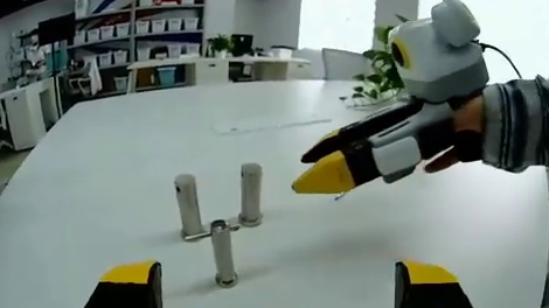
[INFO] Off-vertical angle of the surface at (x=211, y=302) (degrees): 90 deg
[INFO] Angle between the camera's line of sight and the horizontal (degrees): 25 deg
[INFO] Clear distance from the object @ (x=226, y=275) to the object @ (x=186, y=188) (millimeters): 53 mm
